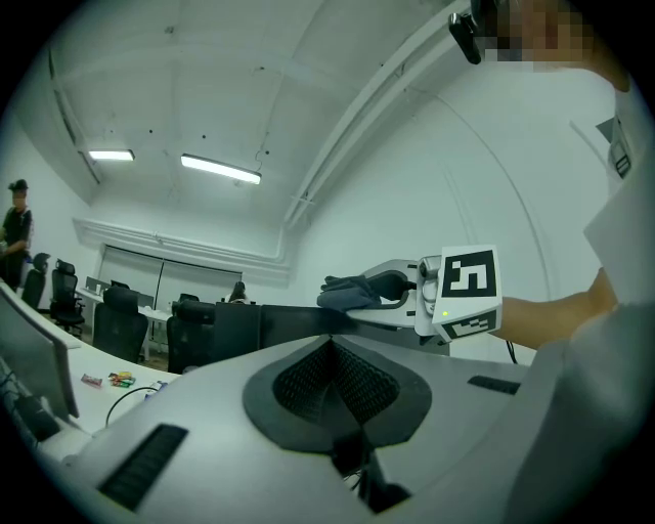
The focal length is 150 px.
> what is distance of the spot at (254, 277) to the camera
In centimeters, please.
309.2
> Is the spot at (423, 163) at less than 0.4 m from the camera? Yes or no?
No
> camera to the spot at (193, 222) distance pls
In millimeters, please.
2480
